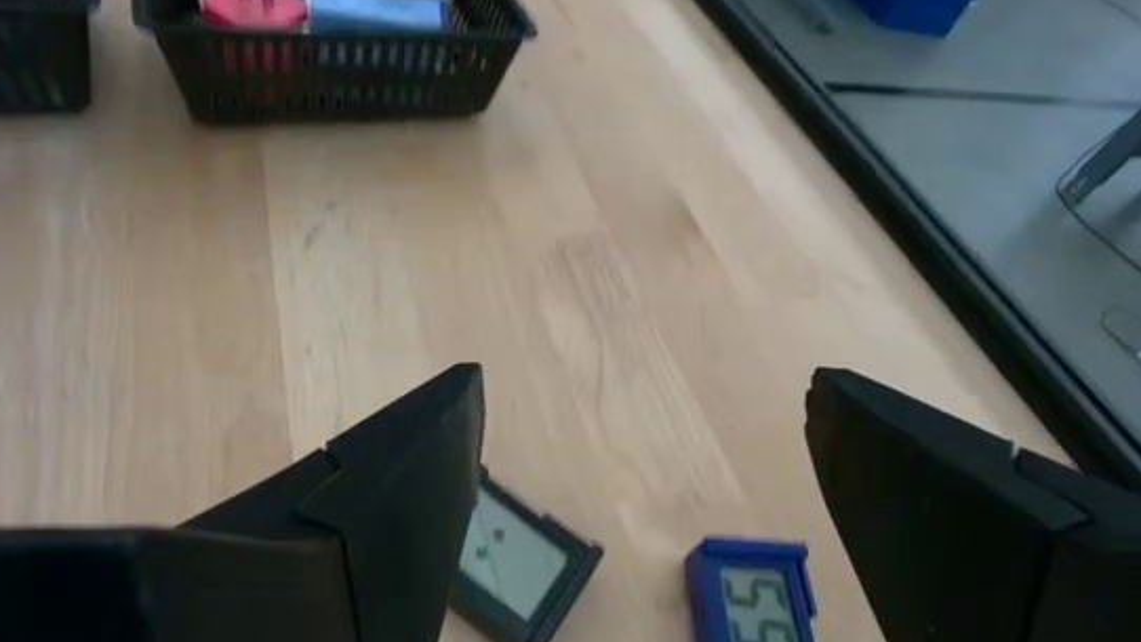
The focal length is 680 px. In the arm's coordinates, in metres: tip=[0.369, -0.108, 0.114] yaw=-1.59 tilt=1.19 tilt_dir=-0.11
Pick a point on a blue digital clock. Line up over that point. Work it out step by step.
Blue digital clock: pixel (752, 598)
Spot straight below the gripper: (532, 614)
Offset right in the picture ≈ 0.062 m
Offset up in the picture ≈ 0.010 m
Picture right, in the arm's axes = (cos(yaw), sin(yaw)) = (cos(-1.59), sin(-1.59)) = (-0.019, -1.000)
Picture up, in the arm's axes = (-sin(yaw), cos(yaw)) = (1.000, -0.019)
Move = offset right × picture right + offset up × picture up = 0.062 × (-0.019, -1.000) + 0.010 × (1.000, -0.019) = (0.009, -0.062) m
Goal = tip + move = (0.369, -0.108) + (0.009, -0.062) = (0.378, -0.170) m
Length of the move = √(0.009² + (-0.062)²) = 0.063 m
Lined up already (within 0.02 m)? 0.063 ≥ 0.02, so no
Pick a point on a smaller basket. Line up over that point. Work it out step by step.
Smaller basket: pixel (257, 76)
Spot straight below the gripper: (532, 614)
Offset right in the picture ≈ -0.127 m
Offset up in the picture ≈ 0.182 m
Picture right, in the arm's axes = (cos(yaw), sin(yaw)) = (cos(-1.59), sin(-1.59)) = (-0.019, -1.000)
Picture up, in the arm's axes = (-sin(yaw), cos(yaw)) = (1.000, -0.019)
Move = offset right × picture right + offset up × picture up = -0.127 × (-0.019, -1.000) + 0.182 × (1.000, -0.019) = (0.184, 0.124) m
Goal = tip + move = (0.369, -0.108) + (0.184, 0.124) = (0.553, 0.016) m
Length of the move = √(0.184² + 0.124²) = 0.222 m
Lined up already (within 0.02 m)? 0.222 ≥ 0.02, so no
